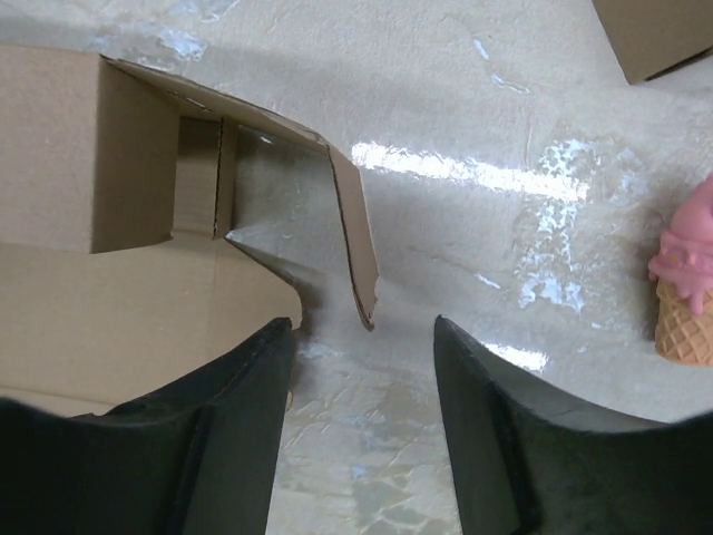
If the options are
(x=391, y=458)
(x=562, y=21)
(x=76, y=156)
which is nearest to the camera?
(x=76, y=156)

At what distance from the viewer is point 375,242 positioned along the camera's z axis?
0.650 feet

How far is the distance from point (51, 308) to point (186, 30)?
0.14m

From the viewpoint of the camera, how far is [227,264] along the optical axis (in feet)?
0.66

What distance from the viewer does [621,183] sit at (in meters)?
0.19

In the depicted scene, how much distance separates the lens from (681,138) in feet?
0.60

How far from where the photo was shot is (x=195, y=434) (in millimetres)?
67

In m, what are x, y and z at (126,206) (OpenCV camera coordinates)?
(-0.066, -0.019, 0.120)

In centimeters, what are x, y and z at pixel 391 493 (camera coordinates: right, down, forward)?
(1.3, 10.8, 21.6)

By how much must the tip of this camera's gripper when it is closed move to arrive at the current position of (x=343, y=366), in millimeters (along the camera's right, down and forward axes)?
(-9, 25, 58)

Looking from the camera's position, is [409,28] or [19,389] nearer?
[409,28]

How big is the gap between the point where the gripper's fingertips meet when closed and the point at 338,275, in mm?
55

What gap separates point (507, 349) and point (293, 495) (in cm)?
12.8

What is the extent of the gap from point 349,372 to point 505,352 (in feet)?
0.24

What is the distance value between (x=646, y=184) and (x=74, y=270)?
263 mm

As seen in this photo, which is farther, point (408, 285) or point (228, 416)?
point (408, 285)

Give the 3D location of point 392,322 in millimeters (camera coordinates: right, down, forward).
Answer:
(13, 22, 203)

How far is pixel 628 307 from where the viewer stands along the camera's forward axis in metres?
0.20

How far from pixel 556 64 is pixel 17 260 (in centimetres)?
26.0

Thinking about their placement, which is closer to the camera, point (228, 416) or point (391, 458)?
point (228, 416)

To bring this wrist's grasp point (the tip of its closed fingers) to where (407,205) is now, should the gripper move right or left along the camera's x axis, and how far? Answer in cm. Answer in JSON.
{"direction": "right", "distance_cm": 2.0}

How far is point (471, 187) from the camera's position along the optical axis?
192 millimetres

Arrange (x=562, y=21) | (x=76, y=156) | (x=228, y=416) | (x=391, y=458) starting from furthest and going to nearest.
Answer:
1. (x=391, y=458)
2. (x=562, y=21)
3. (x=76, y=156)
4. (x=228, y=416)

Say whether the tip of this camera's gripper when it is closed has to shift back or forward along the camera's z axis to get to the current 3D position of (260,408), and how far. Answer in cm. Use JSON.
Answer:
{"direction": "back", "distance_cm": 4.3}

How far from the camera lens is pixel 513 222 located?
0.19 meters

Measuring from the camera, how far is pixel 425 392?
20.7cm
